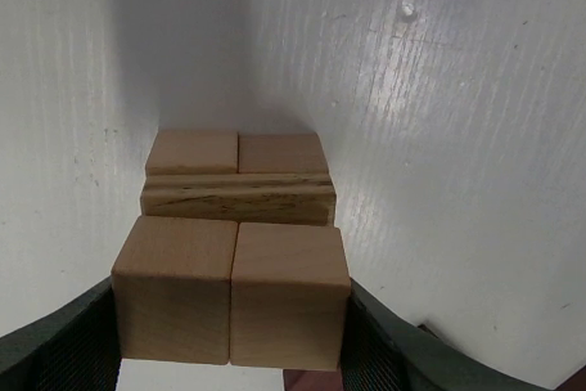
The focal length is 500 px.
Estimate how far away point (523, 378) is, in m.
0.26
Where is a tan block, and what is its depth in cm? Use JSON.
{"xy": [171, 268], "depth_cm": 12.8}
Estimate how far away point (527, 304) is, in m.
0.23
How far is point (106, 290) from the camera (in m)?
0.13
